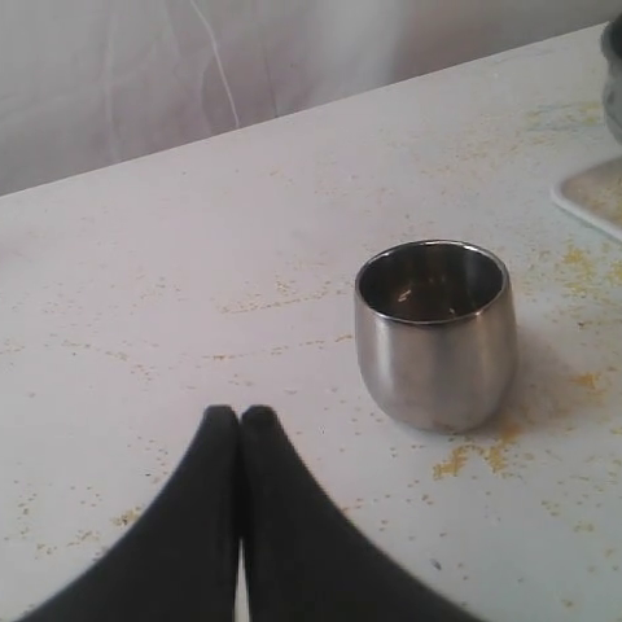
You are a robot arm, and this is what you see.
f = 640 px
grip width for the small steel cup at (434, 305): 70 millimetres
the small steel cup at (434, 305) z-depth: 325 millimetres
